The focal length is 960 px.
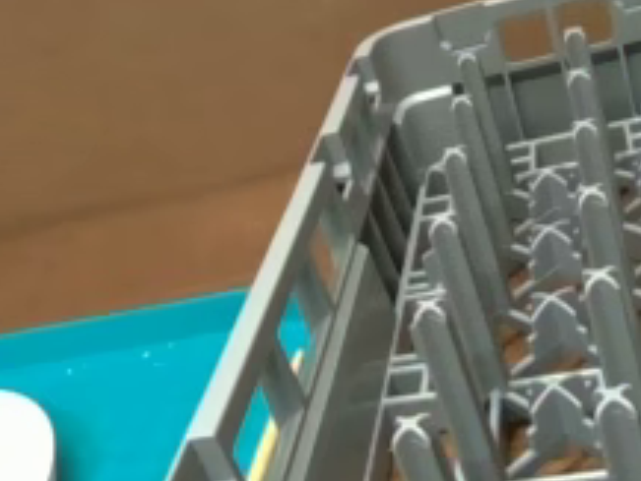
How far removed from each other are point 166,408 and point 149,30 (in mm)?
281

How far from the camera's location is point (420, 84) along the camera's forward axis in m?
0.527

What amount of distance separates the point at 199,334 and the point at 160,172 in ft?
0.705

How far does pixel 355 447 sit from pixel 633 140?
242mm

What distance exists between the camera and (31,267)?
67.8cm

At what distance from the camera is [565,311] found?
37.2 cm

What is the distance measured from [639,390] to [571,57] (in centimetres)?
24.9

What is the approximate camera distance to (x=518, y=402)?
35.9 centimetres

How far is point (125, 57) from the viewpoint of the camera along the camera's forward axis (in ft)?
2.121

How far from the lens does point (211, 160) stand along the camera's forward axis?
67.5 centimetres

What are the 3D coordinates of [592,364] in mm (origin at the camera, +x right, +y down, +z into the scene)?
(108, 49, 375)

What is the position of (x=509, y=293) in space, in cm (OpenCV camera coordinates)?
(8.3, 2.3, 41.6)

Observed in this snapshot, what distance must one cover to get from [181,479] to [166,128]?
443mm

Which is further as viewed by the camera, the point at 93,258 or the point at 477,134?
the point at 93,258

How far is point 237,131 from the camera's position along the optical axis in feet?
2.162

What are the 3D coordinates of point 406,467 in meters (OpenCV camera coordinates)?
(0.023, 0.058, 0.250)

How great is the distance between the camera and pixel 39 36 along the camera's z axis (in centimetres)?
65.2

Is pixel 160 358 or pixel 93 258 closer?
pixel 160 358

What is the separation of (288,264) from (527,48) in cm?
24.2

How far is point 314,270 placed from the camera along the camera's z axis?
355mm
